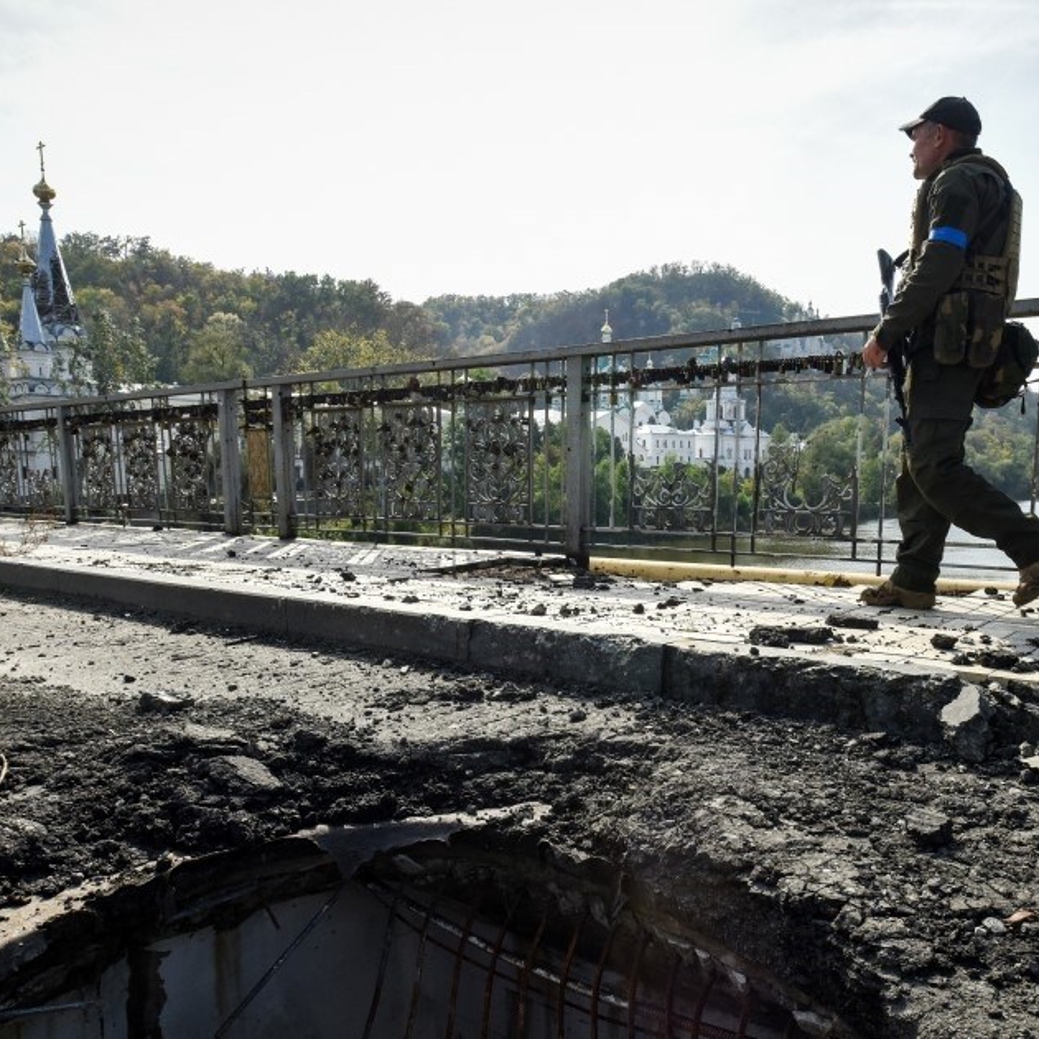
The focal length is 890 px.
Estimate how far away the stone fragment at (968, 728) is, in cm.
278.1
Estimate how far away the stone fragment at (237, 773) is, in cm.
284.6
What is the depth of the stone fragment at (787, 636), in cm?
361.7
